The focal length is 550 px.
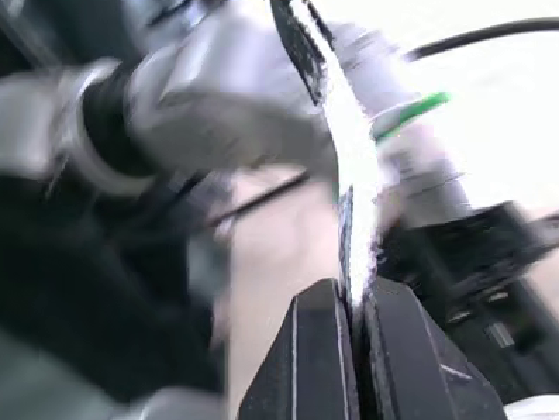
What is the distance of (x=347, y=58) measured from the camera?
0.649 feet

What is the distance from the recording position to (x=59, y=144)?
0.27 metres

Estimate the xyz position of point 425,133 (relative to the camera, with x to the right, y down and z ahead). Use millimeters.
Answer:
(45, -23, 168)

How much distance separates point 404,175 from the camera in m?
0.17

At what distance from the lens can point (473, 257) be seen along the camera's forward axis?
16.9 cm

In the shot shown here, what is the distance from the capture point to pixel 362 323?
0.260 ft

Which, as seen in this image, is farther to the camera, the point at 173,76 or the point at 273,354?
the point at 173,76

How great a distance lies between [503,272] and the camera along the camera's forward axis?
16.9cm

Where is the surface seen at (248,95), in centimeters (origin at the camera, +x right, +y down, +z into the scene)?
(-1.2, -4.4, 21.9)

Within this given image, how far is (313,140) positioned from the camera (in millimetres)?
220

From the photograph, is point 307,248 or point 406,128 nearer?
point 406,128

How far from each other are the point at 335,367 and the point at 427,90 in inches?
5.28

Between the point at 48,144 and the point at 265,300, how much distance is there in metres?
0.14

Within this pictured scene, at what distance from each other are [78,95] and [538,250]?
0.713ft

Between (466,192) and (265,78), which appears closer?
(466,192)

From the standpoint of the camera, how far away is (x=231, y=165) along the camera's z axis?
254 millimetres

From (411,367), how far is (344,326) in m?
0.01
